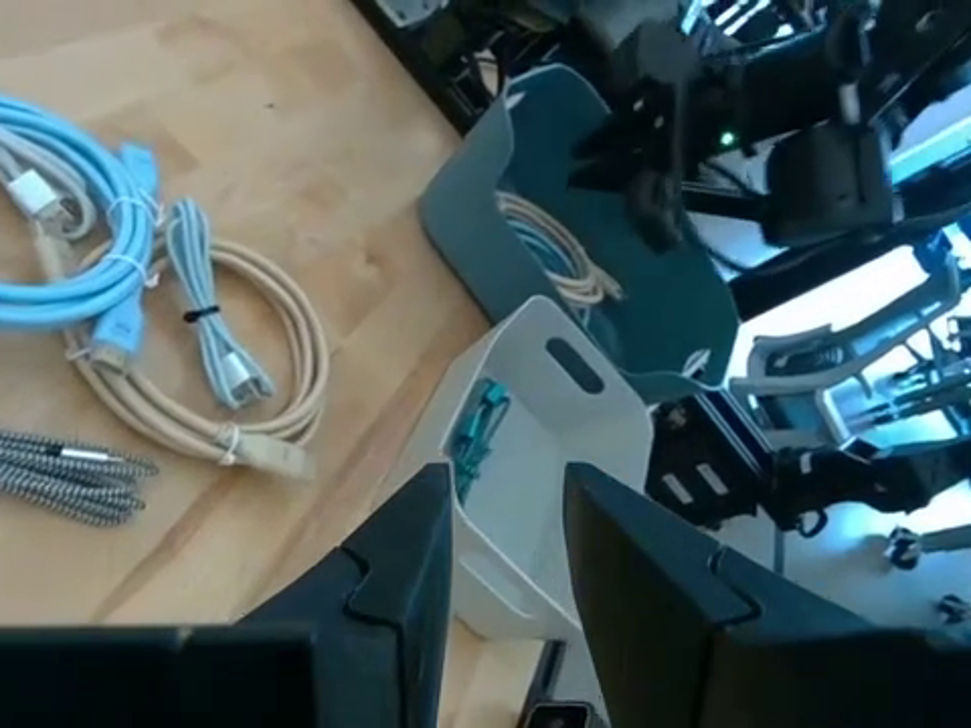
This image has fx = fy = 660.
The lateral correction needed for the white bin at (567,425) is to the right.
In the pointing direction, the distance still to close between the jaws and the white bin is 37.0 cm.
